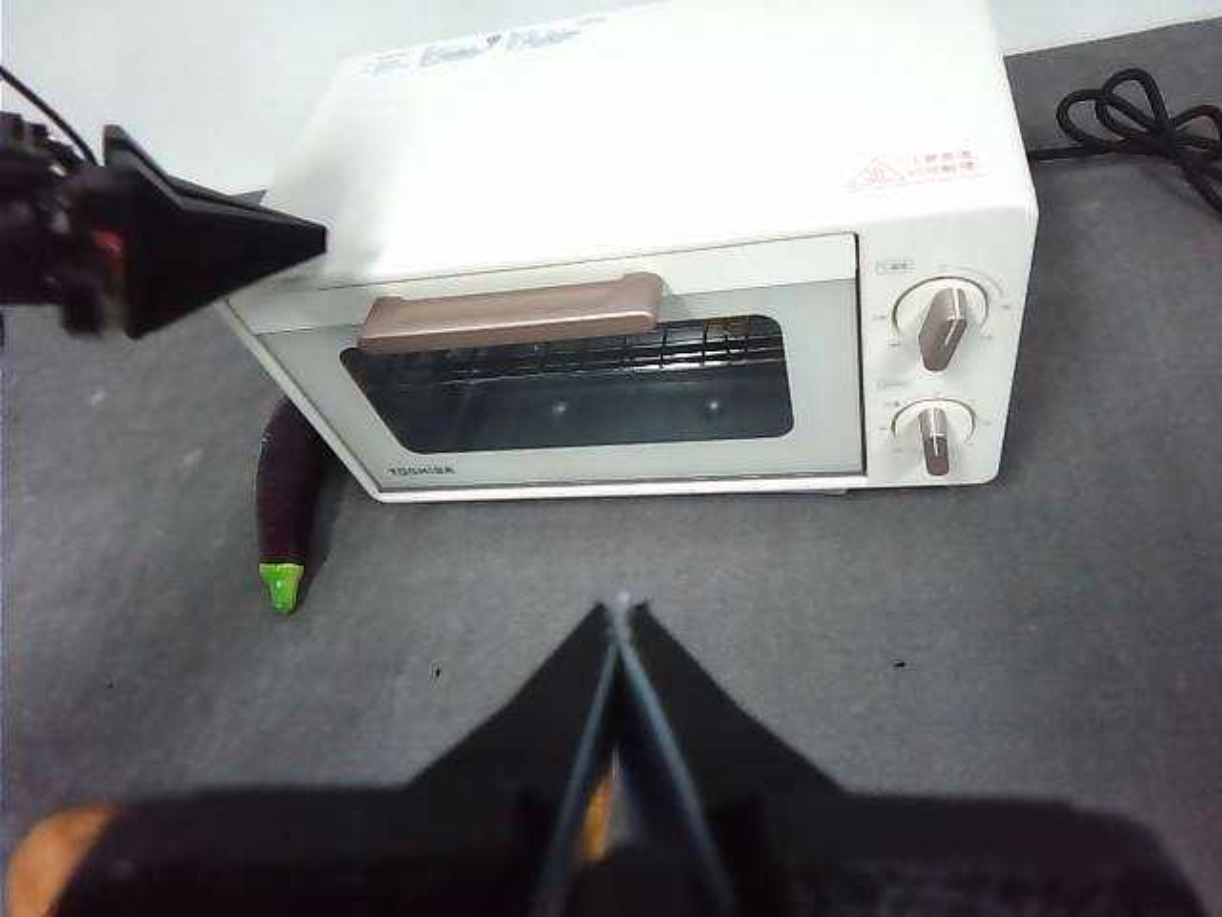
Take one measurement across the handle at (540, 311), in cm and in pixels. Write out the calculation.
Real size ≈ 13.3 cm
Endpoints: (362, 329), (658, 300)
Size in pixels = √((658 − 362)² + (329 − 300)²) = 297 px
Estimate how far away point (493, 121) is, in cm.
43.6
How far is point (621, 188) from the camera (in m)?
0.376
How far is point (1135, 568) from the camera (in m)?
0.432
